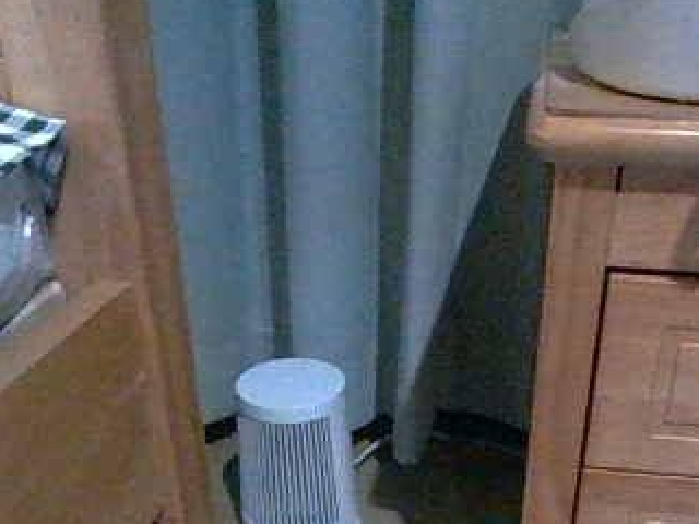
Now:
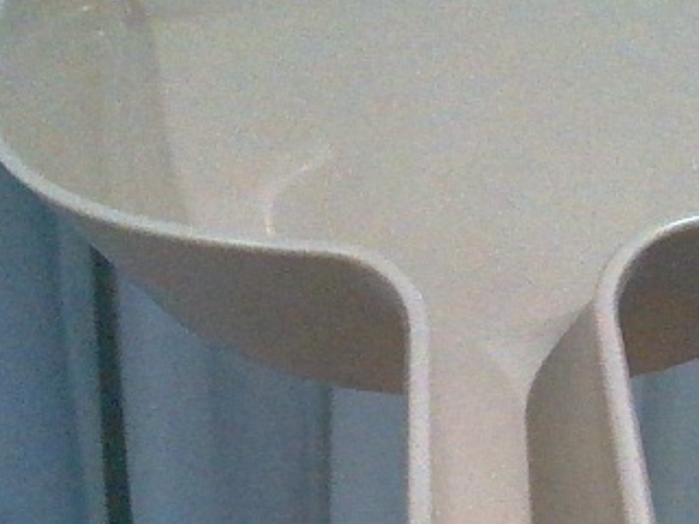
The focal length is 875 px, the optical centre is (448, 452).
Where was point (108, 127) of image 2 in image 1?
out of view
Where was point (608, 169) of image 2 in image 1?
out of view
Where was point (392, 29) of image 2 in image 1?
out of view
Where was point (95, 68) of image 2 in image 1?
out of view
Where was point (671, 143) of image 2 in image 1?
out of view
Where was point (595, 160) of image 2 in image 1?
out of view
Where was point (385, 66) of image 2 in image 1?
out of view
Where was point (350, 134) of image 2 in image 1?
out of view
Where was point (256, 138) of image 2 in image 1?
out of view
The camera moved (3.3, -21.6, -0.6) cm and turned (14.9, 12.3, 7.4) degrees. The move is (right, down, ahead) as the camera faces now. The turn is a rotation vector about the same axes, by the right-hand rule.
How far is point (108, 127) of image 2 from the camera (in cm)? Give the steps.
Match in image 1: out of view, so can't triangulate
Estimated depth ≈ 21.1 cm
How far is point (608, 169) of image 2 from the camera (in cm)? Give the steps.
Match in image 1: out of view, so can't triangulate
Estimated depth ≈ 20.6 cm
